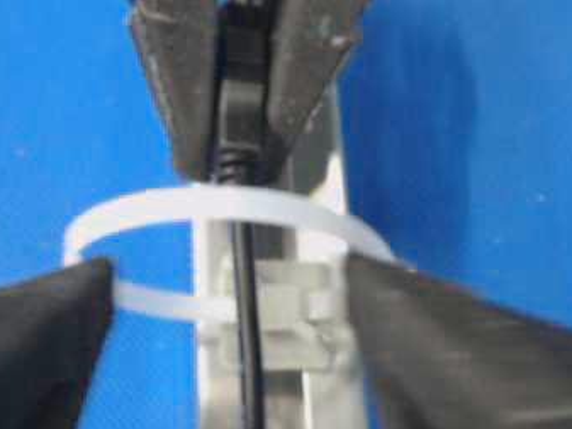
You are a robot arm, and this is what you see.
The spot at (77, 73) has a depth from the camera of 25.0 centimetres.
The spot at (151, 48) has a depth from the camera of 15.1 centimetres.
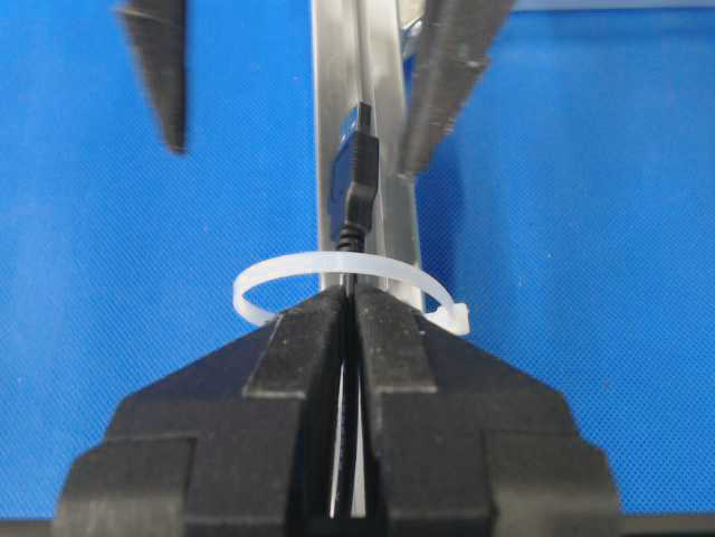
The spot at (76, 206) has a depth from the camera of 24.5 centimetres.
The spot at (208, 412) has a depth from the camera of 8.7 centimetres.
